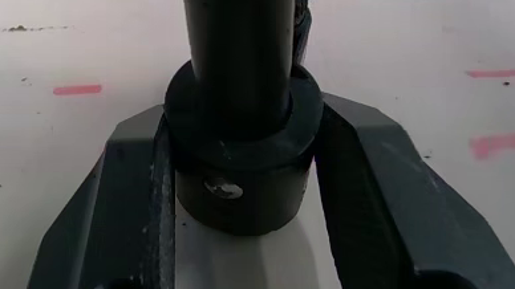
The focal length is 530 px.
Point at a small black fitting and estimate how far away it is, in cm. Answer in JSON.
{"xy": [236, 186], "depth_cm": 8.3}
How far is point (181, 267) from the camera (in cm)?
9.5
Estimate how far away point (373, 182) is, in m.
0.067
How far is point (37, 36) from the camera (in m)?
0.132
